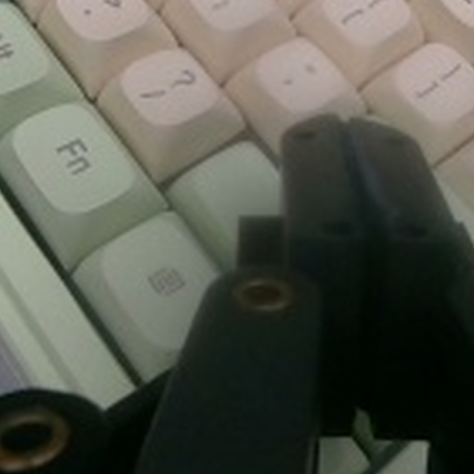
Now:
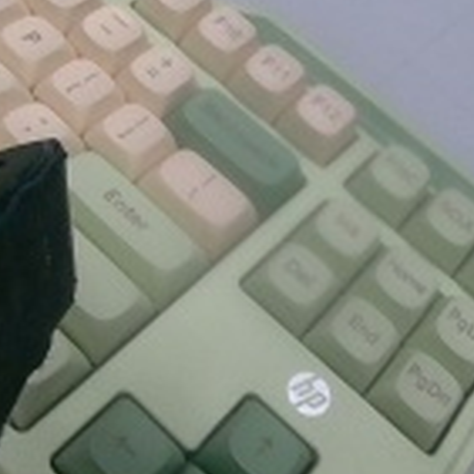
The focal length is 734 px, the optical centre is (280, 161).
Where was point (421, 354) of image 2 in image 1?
out of view
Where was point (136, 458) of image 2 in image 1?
out of view
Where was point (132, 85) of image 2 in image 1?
[436, 14]
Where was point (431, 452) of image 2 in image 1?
out of view
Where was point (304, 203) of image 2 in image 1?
out of view
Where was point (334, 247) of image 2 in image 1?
out of view
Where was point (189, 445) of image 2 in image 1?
out of view
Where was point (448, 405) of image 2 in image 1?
out of view
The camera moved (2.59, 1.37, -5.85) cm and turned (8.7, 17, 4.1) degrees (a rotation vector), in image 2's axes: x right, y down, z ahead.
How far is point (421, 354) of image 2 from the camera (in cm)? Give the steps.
Match in image 1: out of view, so can't triangulate
Estimated depth: about 17.0 cm
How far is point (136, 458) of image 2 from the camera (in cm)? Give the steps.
Match in image 1: out of view, so can't triangulate
Estimated depth: about 13.4 cm
